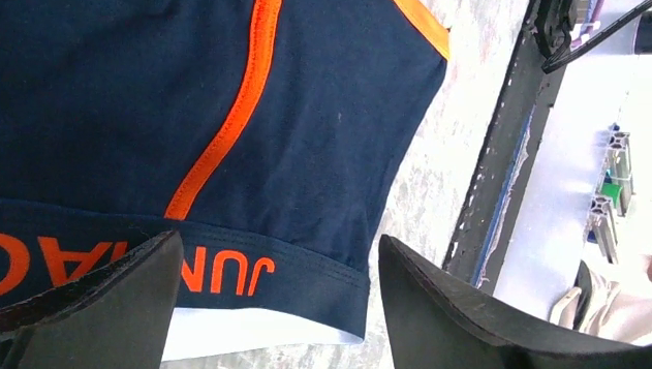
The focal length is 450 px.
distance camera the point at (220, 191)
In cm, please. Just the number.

16

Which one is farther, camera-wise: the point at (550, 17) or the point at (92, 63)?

point at (550, 17)

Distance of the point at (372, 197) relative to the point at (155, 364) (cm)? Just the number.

15

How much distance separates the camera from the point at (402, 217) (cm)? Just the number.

28

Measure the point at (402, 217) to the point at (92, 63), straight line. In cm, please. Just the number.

21

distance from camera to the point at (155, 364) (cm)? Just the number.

12

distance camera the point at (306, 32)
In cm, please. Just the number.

18

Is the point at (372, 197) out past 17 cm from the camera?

yes

